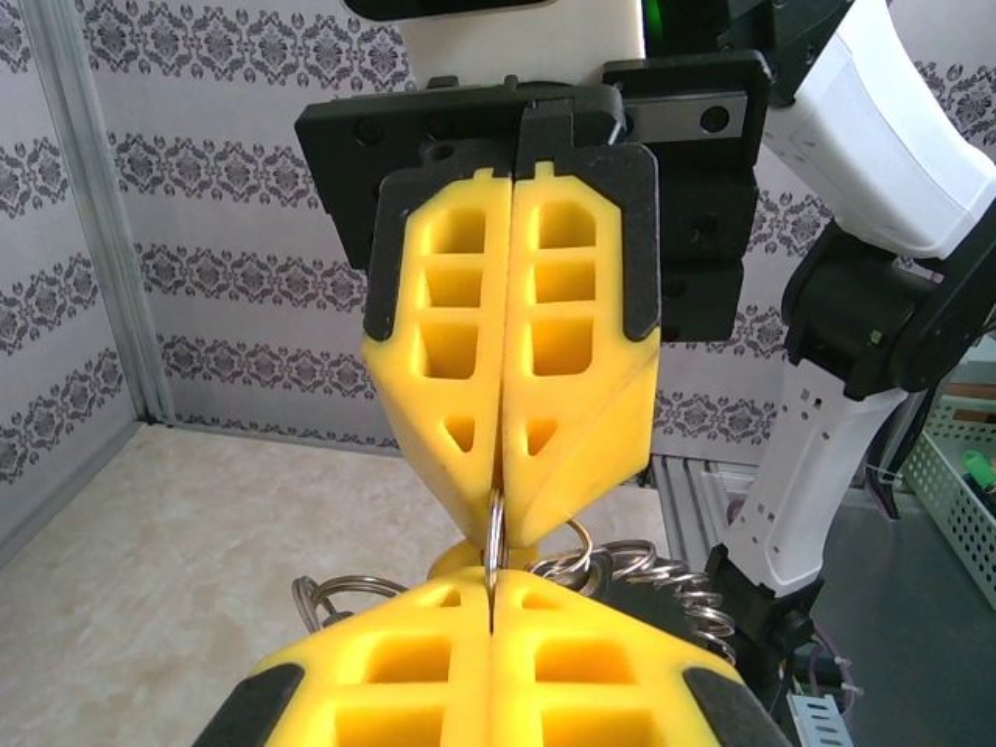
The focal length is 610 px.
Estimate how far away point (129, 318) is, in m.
0.82
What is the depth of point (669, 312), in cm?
15.9
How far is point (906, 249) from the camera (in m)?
0.33
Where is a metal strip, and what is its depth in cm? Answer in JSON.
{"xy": [136, 350], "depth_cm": 84.1}
